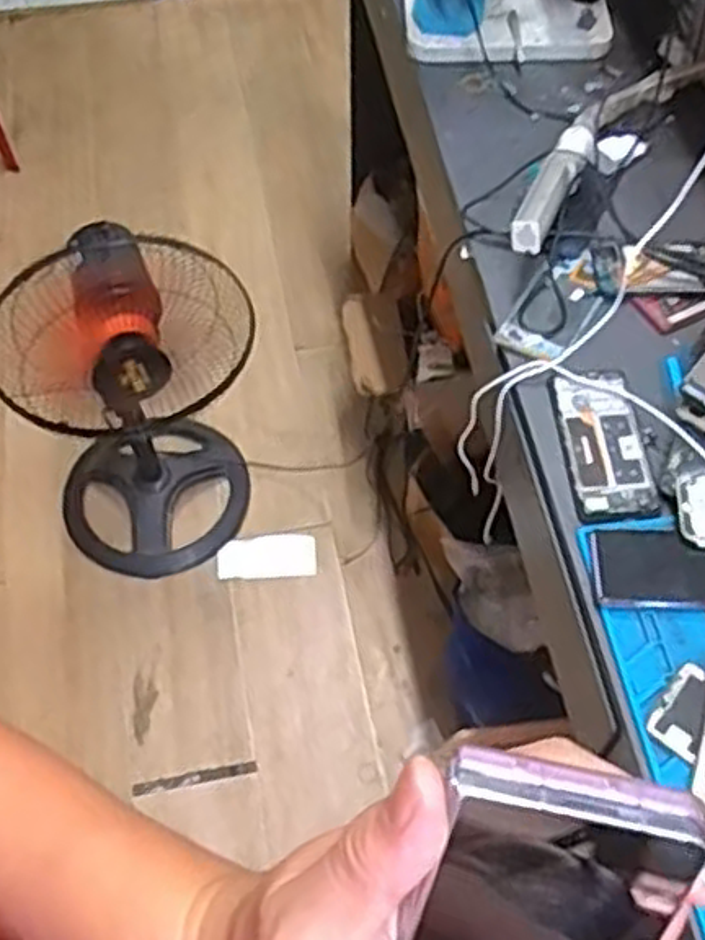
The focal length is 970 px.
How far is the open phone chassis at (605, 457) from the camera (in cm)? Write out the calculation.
Opposite edges: (560, 376), (596, 520)
Physical size ≈ 13.5 cm
Size in pixels = √((596 - 560)² + (520 - 376)²) = 148 px
Depth = focal length · physical size / size in pixels = 970 · 13.5 / 148 = 88.5 cm
